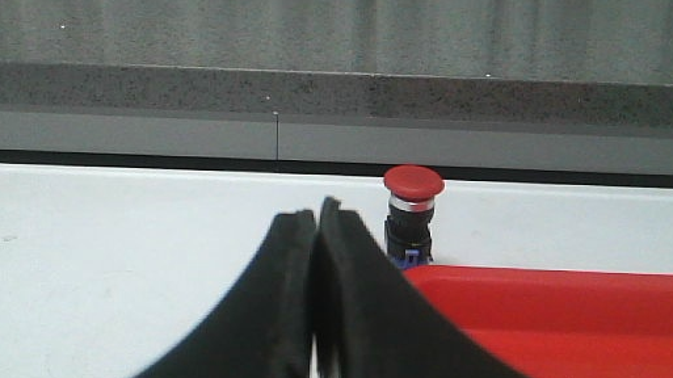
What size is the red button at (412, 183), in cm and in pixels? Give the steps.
Real span ≈ 3.7 cm
Opposite edges: (385, 183), (444, 183)
Span in the image = 444 - 385 = 59 px
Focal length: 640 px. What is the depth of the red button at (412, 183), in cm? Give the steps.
Distance = focal length · real span / span in the image = 640 · 3.7 / 59 = 40.1 cm
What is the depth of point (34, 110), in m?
0.57
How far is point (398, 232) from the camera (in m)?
0.42
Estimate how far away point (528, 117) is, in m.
0.55
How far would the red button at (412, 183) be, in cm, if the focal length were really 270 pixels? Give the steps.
Distance = focal length · real span / span in the image = 270 · 3.7 / 59 = 16.9 cm
